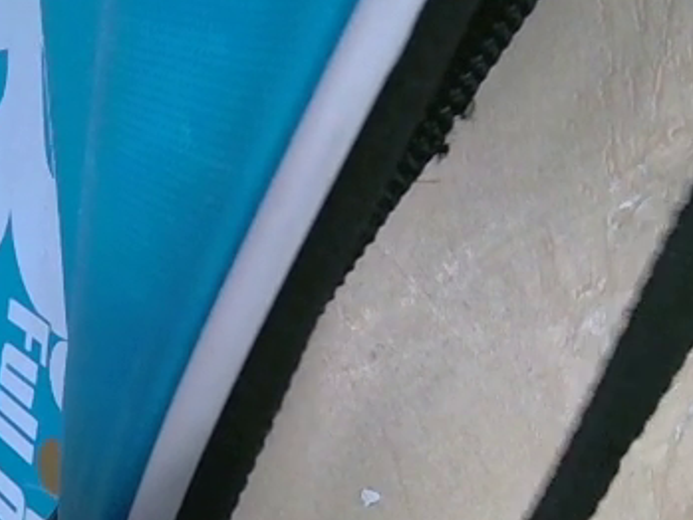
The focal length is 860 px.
[request] How far back from the lens is the spot at pixel (18, 189) in inches? Reply in plain English.
[reply] The spot at pixel (18, 189) lies at roughly 7.7 inches from the camera.
[request] For this image, determine the depth of the spot at pixel (433, 213). Report lengths in inches. Reply in plain English.
[reply] Seen from the camera, the spot at pixel (433, 213) lies at a depth of 9.6 inches.
[request] I'd like the distance from the camera to the spot at pixel (471, 288). Report lengths in inches. Reply in plain English.
[reply] Looking through the camera, the spot at pixel (471, 288) is about 9.8 inches away.
[request] Which one is deeper in the image, the spot at pixel (453, 449) or the spot at pixel (275, 175)? Reply in plain English.
[reply] Checking the spot at pixel (275, 175) against the spot at pixel (453, 449), the farther from the camera turns out to be the spot at pixel (453, 449).
[request] What is the distance between the camera and the spot at pixel (558, 38) in inches? Reply in plain English.
[reply] Measured from the camera, the spot at pixel (558, 38) is 9.8 inches away.
